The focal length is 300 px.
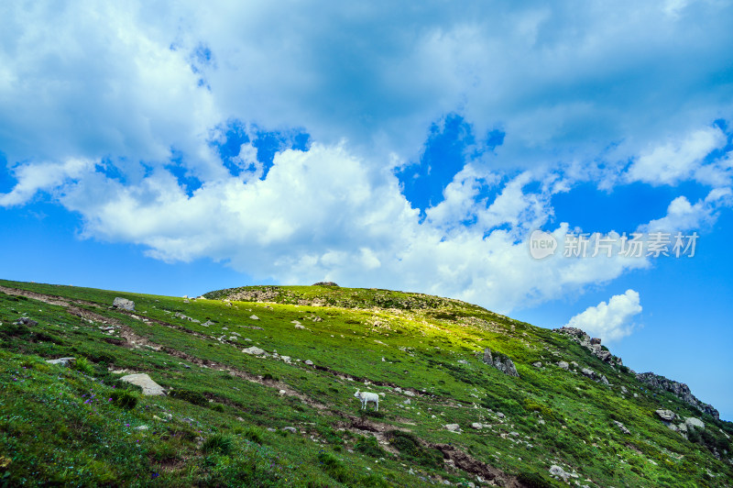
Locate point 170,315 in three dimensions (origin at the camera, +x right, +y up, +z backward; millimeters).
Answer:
(-34535, -12536, -53250)

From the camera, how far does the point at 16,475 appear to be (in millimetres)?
6145

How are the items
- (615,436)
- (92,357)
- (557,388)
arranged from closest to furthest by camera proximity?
(92,357) < (615,436) < (557,388)

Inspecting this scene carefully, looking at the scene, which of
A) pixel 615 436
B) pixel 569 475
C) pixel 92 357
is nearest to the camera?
pixel 92 357

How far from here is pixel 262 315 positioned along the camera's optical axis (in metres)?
73.7

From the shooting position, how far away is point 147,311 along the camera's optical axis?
169ft

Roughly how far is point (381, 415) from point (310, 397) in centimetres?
688

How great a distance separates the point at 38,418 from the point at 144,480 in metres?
3.44

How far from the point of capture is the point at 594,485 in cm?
2675

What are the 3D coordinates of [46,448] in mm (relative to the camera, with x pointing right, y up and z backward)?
(-7618, -4850, -7176)

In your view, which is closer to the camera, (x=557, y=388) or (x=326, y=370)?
(x=326, y=370)

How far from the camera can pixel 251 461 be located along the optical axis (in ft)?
35.3

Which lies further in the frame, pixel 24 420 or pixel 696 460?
pixel 696 460

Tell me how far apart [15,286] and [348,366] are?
5852 centimetres

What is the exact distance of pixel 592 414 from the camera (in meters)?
52.5

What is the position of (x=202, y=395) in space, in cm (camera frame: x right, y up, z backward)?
(-1047, -965, -1920)

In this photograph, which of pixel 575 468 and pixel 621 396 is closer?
pixel 575 468

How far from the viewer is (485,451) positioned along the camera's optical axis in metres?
25.6

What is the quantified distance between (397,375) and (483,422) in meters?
15.6

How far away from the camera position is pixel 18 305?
109 feet

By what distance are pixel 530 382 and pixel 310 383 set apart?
52.6 meters

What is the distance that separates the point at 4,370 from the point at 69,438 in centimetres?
555

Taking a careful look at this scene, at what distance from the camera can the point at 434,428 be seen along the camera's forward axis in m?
28.8
